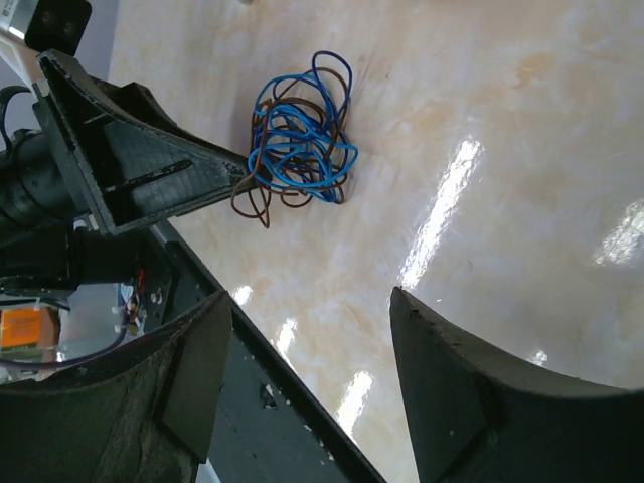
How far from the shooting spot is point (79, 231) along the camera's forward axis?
15.64 inches

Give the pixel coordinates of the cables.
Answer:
[300,146]

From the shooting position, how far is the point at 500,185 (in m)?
0.167

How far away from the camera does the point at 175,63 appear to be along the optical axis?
40.2 cm

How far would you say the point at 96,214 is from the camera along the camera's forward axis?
0.214 meters

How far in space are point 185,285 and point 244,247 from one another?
105 millimetres

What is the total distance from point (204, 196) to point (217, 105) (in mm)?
151

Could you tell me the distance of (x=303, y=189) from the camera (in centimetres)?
23.2

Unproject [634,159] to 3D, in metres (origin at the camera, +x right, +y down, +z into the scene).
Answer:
(0.108, -0.029, 0.134)

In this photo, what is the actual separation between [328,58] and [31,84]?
16.9 cm

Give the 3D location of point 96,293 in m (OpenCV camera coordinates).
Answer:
(-0.341, 0.073, 0.591)

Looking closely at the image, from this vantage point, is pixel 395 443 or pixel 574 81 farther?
pixel 395 443

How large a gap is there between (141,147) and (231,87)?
133 millimetres

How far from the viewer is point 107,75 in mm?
609

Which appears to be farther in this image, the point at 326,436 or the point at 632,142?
the point at 326,436

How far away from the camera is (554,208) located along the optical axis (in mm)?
152

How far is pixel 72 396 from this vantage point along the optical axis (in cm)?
5.2

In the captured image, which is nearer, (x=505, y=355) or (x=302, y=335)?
(x=505, y=355)
